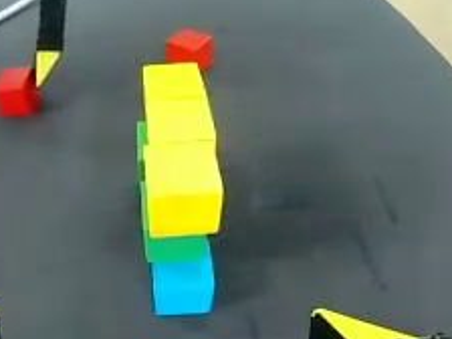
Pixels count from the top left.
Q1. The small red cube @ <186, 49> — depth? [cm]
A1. 35.6 cm.

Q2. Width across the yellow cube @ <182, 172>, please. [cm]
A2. 3.0 cm.

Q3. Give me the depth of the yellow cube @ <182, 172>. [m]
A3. 0.175 m.

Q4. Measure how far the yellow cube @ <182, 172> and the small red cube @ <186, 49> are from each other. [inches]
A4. 8.2 in.

